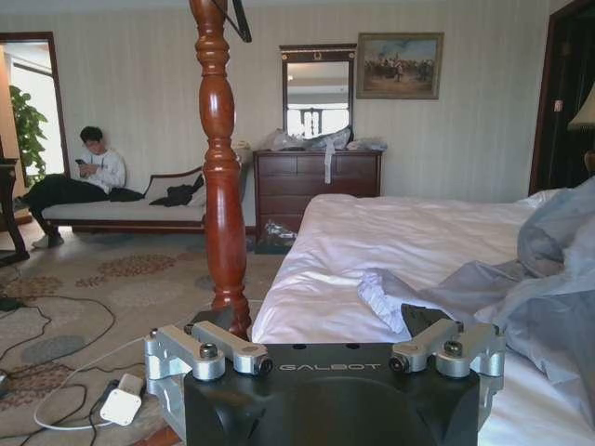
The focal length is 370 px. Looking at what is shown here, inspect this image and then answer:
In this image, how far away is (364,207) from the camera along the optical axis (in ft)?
5.29

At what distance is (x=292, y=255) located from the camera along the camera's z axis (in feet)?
3.03

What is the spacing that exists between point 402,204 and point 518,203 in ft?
2.23

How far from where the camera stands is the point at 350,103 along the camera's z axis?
3.65m

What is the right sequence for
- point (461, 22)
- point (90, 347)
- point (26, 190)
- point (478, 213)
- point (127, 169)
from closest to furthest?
point (478, 213) < point (90, 347) < point (461, 22) < point (127, 169) < point (26, 190)

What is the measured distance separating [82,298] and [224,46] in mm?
2006

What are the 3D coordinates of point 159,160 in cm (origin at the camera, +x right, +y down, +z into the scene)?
(-150.5, -73.1, 394.8)

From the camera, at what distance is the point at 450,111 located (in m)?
3.64

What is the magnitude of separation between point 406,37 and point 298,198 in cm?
189.0

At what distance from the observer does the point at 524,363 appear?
411 mm

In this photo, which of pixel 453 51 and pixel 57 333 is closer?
pixel 57 333

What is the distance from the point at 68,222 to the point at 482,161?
4063 mm

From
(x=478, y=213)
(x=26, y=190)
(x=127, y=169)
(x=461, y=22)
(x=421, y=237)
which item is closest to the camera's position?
(x=421, y=237)

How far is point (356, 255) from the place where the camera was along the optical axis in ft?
2.75

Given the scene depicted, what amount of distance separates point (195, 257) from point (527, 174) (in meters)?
3.35

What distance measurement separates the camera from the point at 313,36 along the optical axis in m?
3.60

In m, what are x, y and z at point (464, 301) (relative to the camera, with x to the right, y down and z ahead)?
(0.248, 0.111, 0.547)

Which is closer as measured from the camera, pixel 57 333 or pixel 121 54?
pixel 57 333

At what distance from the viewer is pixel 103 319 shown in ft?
6.37

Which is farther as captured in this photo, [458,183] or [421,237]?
[458,183]

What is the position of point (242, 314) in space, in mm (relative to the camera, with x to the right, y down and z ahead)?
(-141, 215, 910)

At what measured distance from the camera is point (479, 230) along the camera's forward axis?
1.11m

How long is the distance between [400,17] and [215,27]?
336.3cm
